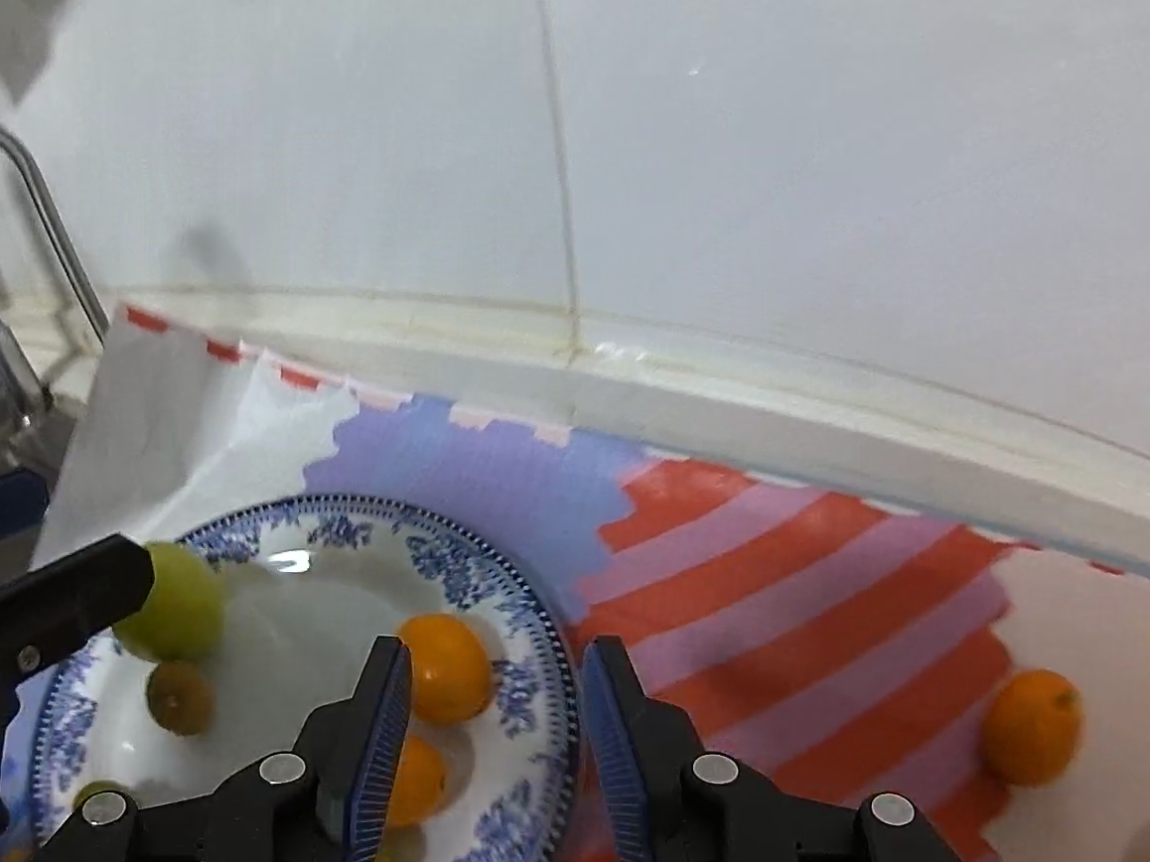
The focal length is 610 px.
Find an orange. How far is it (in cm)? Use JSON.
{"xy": [451, 672], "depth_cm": 18.2}
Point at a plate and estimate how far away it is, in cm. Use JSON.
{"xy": [325, 574], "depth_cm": 24.3}
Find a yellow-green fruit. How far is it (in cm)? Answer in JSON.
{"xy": [181, 619], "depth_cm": 19.9}
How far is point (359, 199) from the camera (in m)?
0.26
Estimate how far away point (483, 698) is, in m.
0.19
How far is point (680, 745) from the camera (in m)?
0.08
